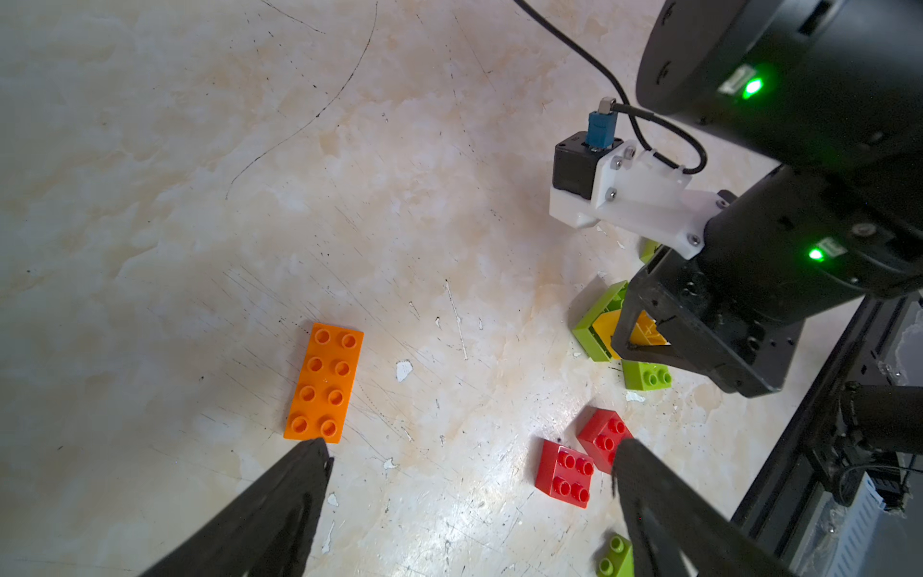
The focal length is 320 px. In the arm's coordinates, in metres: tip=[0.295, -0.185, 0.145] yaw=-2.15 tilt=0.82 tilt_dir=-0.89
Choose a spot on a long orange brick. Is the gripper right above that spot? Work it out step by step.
Long orange brick: at (323, 383)
Spot straight below the gripper: (402, 414)
Gap right in the picture ~ -0.051 m
Gap up in the picture ~ 0.019 m
Picture right, in the arm's axes = (cos(yaw), sin(yaw)) = (cos(-2.15), sin(-2.15)) = (-0.547, -0.837)
Picture up, in the arm's axes = (-sin(yaw), cos(yaw)) = (0.837, -0.547)
Move = gap right * picture right + gap up * picture up = -0.051 * (-0.547, -0.837) + 0.019 * (0.837, -0.547) = (0.044, 0.032) m
Target = tip + move = (0.295, -0.185) + (0.044, 0.032) = (0.339, -0.153) m
Length of the move = sqrt(0.044**2 + 0.032**2) = 0.054 m
Lined up (within 0.02 m)? 0.054 >= 0.02, so no
